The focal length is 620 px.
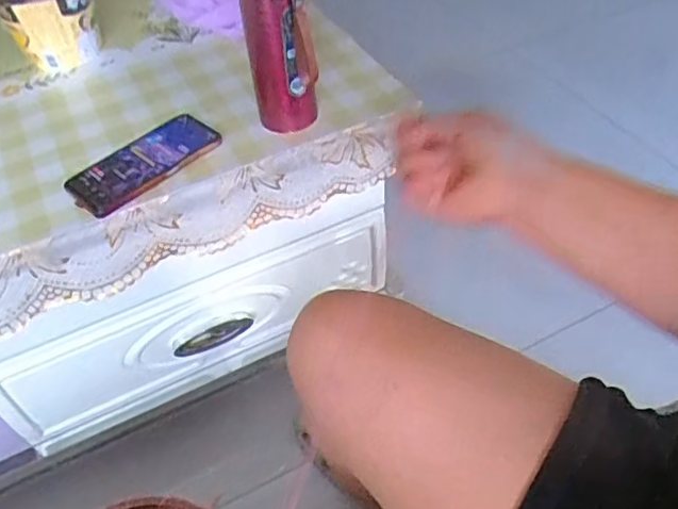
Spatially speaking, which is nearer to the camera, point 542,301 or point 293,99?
point 293,99

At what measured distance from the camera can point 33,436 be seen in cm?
84.4

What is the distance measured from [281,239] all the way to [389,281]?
284 millimetres

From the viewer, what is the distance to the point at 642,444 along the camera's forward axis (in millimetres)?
429

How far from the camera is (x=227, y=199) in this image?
0.695 metres

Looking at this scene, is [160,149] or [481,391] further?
[160,149]

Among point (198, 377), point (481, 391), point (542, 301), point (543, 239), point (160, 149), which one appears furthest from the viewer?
point (542, 301)

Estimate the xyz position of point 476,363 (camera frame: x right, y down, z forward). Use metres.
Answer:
(0.110, 0.088, 0.500)

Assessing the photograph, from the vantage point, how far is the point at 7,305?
0.651m

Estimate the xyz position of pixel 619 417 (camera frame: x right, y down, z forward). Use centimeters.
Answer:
(20.4, 11.9, 45.2)

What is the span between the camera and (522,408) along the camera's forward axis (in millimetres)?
467

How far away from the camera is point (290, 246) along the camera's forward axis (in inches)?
32.19

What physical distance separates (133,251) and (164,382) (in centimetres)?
28.9

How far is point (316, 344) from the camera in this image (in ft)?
1.677

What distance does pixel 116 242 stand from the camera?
0.664 meters

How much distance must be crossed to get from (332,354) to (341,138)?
0.992ft

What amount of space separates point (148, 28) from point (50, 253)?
42.6 centimetres

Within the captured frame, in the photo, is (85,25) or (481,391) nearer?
(481,391)

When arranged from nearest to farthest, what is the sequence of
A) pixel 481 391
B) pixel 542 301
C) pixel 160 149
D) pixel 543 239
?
pixel 543 239 < pixel 481 391 < pixel 160 149 < pixel 542 301

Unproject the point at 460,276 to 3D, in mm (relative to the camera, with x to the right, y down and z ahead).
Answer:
(198, 36, 1018)

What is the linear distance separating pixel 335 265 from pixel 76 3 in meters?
0.483

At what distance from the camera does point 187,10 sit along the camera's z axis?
92.5 centimetres

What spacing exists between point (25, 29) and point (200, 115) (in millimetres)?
259
